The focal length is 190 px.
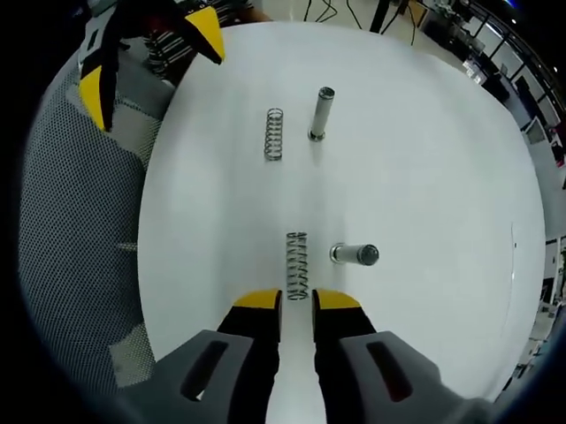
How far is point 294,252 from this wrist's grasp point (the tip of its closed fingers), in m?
0.034

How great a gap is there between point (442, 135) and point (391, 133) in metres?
0.101

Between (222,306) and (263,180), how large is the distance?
4.37 inches

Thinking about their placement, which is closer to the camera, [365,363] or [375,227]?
[365,363]

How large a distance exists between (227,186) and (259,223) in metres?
0.043

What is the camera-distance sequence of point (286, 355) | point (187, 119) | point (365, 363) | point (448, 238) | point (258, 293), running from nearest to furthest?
point (365, 363)
point (258, 293)
point (286, 355)
point (448, 238)
point (187, 119)

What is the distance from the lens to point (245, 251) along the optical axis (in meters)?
0.143

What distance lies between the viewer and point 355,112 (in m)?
0.176

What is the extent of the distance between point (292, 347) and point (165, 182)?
0.191 m

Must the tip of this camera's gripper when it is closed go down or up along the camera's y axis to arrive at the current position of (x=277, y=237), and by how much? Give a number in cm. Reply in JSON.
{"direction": "up", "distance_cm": 4.1}

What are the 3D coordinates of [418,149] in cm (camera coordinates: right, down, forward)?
(14.8, -7.0, 16.9)

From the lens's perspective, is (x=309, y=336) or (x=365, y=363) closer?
(x=365, y=363)

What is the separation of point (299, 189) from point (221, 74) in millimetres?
197

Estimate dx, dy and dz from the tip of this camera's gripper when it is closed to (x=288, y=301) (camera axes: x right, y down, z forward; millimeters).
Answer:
(-5, 9, 8)

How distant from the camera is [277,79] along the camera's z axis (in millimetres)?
187

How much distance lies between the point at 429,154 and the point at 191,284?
0.926 feet

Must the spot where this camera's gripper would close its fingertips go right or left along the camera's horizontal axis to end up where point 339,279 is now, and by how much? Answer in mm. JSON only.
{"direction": "right", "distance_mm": 35}

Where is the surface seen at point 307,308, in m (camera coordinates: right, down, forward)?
(0.014, 0.077, 0.132)

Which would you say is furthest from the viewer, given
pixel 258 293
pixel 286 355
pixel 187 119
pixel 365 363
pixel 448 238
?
pixel 187 119

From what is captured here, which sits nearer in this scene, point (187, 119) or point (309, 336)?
point (309, 336)

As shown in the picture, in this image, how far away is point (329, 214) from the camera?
15.0 cm

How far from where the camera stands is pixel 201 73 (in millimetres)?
194

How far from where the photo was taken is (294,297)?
0.134m

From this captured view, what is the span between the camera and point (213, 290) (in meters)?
0.134

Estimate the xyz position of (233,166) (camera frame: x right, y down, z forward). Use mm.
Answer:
(-50, -40, 159)

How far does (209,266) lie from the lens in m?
0.139

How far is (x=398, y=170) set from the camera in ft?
0.530
